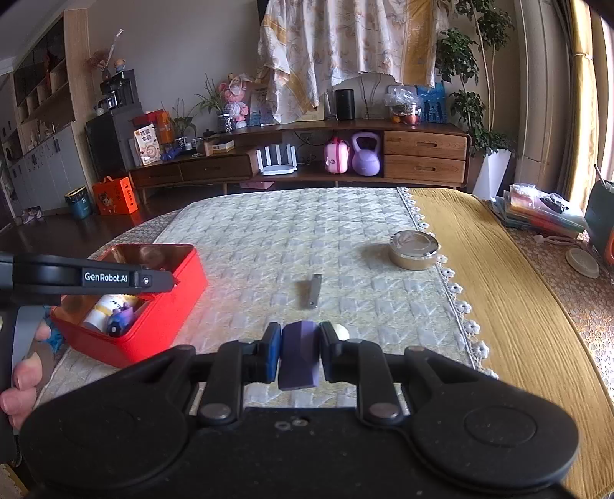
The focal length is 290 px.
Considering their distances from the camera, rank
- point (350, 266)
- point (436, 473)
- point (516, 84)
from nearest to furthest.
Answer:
point (436, 473) → point (350, 266) → point (516, 84)

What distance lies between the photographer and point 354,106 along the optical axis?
1.648 m

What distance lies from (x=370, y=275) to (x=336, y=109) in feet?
5.400

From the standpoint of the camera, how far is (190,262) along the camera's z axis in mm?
359

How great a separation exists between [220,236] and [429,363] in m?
0.489

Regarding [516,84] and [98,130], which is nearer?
[516,84]

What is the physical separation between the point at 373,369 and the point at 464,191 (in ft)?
6.018

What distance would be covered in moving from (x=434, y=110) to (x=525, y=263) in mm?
1613

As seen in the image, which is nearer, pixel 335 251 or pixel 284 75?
pixel 335 251

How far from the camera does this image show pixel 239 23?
1456mm

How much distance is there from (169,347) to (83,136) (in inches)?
115.71

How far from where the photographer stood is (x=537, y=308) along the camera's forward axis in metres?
0.284

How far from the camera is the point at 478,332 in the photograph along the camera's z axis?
27.4 cm

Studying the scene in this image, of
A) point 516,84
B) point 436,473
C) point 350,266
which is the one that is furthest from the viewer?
point 516,84

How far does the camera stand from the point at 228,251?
0.474 m

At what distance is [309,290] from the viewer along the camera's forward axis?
0.373 metres

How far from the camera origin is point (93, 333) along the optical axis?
24.7 centimetres

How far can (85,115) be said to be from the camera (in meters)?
1.942

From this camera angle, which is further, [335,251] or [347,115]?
[347,115]

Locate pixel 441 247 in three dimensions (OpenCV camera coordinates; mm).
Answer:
(227, -24, 424)

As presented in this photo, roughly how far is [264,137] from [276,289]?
1.679m

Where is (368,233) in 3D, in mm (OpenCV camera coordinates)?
(114, -48, 475)

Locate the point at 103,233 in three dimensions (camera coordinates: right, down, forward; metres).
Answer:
(-1.555, -0.222, 1.848)
